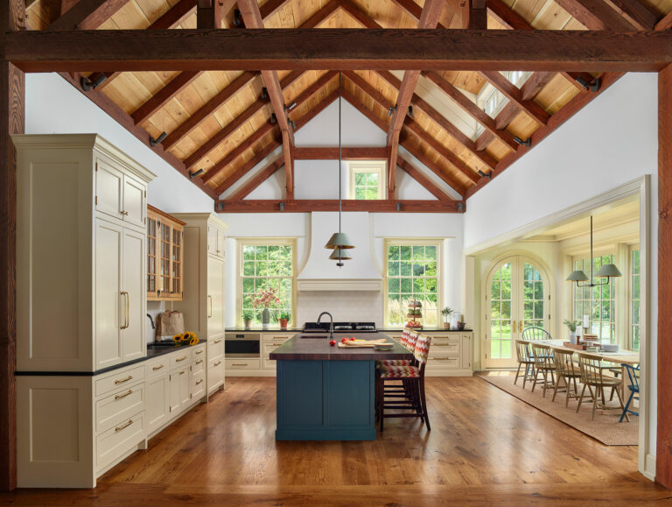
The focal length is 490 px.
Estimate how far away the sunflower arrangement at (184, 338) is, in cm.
576.6
